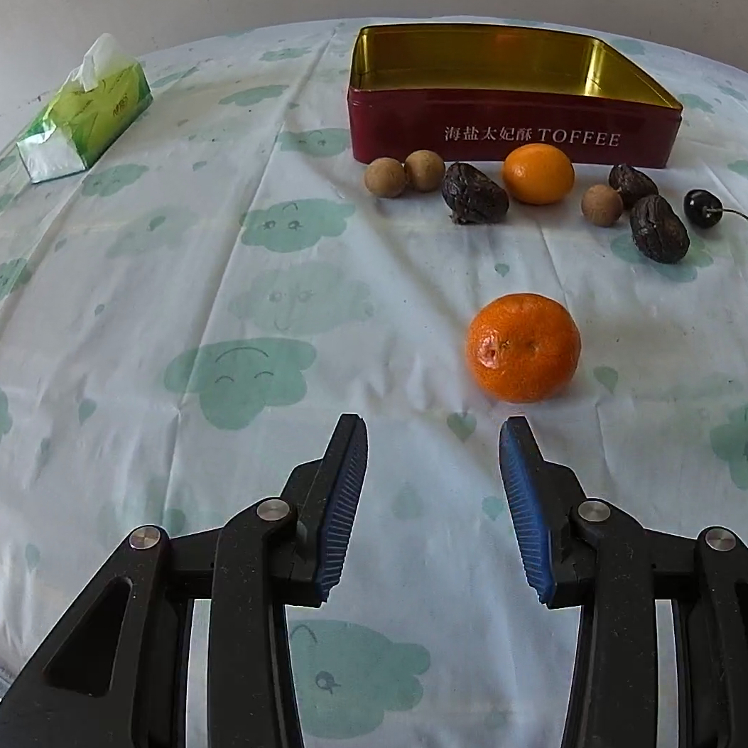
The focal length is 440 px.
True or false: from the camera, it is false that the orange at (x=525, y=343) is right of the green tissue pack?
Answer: false
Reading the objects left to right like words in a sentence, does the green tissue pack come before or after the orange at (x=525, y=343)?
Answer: before
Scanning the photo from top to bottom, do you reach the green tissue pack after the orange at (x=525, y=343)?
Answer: no
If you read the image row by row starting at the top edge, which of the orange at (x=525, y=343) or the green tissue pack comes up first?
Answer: the green tissue pack
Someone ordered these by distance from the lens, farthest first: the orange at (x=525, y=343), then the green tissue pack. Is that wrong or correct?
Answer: wrong
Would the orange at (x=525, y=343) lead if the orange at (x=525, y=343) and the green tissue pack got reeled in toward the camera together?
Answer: yes
